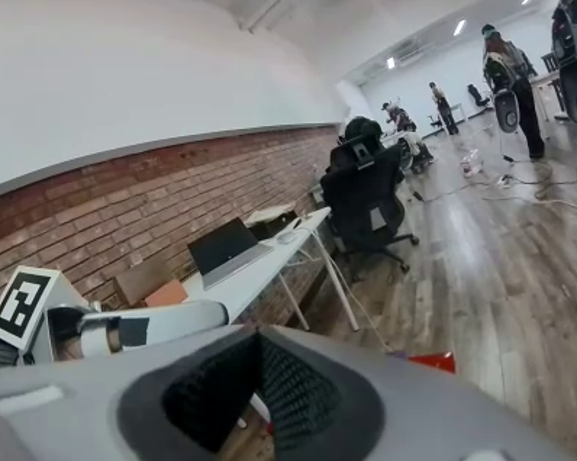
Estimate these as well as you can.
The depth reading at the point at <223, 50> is 5.1 feet.
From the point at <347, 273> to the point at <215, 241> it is 4.3 feet.
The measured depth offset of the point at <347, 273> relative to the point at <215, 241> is 3.1 feet.
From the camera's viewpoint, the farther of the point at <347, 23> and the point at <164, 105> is the point at <347, 23>.
